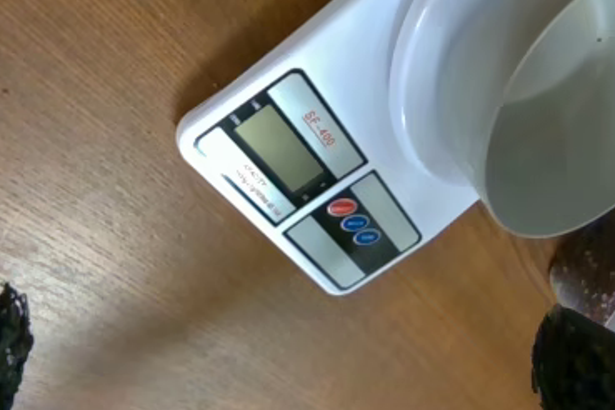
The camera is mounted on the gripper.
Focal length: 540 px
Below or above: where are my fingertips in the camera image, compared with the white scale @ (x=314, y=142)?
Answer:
below
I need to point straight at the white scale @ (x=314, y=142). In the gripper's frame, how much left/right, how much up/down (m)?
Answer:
0.011 m to the right; 0.037 m down
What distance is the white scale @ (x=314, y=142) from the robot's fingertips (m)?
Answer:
0.154 m
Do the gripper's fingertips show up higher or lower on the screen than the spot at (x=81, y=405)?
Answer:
higher
